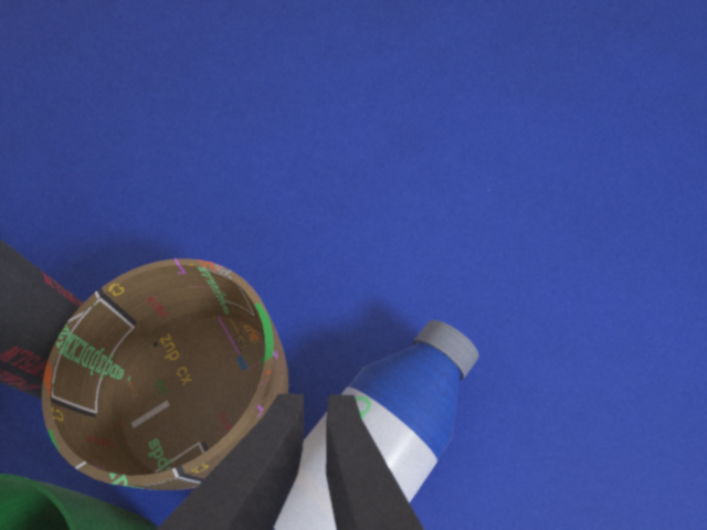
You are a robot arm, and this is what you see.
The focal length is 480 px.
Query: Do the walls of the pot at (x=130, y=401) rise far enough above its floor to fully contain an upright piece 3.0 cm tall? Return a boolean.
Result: true
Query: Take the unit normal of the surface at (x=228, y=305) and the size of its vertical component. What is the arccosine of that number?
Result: 84°
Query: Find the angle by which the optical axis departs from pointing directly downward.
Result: 30°
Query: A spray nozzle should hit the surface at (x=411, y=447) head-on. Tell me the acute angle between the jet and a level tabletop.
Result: 54°
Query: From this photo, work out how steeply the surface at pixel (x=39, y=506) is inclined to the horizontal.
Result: 85°
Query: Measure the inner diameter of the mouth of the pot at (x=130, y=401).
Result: 9.6 cm
